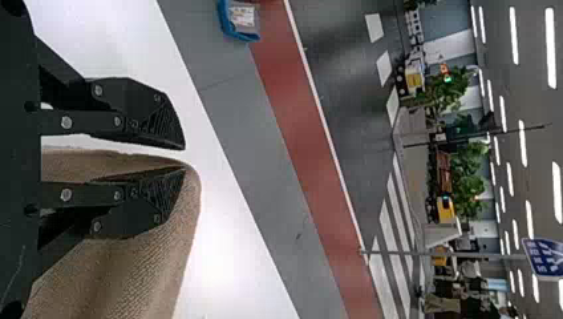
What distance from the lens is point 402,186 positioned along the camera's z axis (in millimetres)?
6445

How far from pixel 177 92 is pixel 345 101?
141.34 inches

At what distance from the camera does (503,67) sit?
788.0cm

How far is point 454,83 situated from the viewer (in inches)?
316.71

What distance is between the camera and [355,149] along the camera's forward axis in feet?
12.503

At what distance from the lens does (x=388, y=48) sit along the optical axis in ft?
25.661

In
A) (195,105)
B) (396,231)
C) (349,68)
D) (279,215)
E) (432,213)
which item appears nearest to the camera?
(195,105)

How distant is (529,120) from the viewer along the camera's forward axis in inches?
245.17

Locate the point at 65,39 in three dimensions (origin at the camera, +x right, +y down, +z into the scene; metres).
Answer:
(-0.211, -0.117, 0.279)

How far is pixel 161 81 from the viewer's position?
36.5 cm

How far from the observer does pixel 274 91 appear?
2208 mm

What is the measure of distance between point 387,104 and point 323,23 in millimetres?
3458

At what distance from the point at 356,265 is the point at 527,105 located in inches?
233.54

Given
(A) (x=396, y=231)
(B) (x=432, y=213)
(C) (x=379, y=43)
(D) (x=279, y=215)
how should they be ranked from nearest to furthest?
(D) (x=279, y=215) < (A) (x=396, y=231) < (C) (x=379, y=43) < (B) (x=432, y=213)

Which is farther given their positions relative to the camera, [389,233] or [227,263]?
[389,233]

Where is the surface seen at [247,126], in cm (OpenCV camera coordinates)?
(-21.7, -20.1, 184.8)

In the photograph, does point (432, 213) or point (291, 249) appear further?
point (432, 213)

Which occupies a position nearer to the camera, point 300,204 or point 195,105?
point 195,105

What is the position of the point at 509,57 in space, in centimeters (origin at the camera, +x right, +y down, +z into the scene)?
(570.0, -251.8, 712.6)

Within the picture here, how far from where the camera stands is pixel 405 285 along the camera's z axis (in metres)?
5.246

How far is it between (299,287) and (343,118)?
2.145 meters

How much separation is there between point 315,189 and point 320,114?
32.20 inches

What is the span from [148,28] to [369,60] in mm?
5715
